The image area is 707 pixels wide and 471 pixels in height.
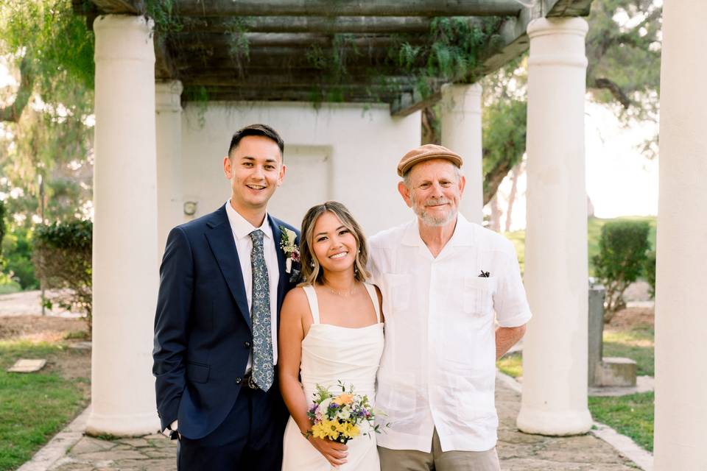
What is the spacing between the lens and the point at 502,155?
52.4ft

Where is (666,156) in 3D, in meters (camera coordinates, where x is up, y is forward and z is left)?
(0.38, 4.07, -1.48)

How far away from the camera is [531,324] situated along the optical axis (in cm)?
723

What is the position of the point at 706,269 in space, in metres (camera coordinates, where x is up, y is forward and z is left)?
(-0.16, 3.95, -1.62)

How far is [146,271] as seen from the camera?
7070mm

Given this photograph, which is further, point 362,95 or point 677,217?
point 362,95

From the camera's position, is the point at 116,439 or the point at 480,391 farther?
the point at 116,439

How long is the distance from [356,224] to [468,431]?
39.2 inches

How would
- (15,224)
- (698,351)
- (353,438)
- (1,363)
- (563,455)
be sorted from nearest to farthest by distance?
(353,438)
(698,351)
(563,455)
(1,363)
(15,224)

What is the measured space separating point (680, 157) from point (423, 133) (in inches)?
503

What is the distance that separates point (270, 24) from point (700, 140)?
508 cm

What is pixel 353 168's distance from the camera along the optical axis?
42.1 feet

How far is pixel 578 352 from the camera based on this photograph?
7.16 meters

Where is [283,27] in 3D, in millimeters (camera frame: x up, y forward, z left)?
(1971, 8141, 666)

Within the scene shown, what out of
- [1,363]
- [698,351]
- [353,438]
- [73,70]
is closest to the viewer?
[353,438]

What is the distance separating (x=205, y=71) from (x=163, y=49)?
1.68 m

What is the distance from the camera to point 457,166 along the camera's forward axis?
3.75 metres

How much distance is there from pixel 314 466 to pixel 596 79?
12.3 metres

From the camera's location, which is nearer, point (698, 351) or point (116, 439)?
point (698, 351)

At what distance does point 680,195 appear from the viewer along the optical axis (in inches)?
158

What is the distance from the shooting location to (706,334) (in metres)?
3.99

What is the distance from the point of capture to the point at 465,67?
28.2 feet

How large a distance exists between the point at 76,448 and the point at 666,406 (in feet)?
14.9
